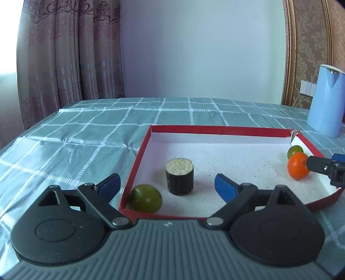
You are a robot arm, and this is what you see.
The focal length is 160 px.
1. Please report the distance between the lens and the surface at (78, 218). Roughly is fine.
56 mm
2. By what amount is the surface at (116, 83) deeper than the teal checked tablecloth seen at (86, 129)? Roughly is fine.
868 mm
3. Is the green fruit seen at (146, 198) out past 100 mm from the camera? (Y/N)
Y
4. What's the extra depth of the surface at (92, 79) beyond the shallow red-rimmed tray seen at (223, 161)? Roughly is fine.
650 mm
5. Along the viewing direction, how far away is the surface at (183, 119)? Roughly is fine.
407 mm
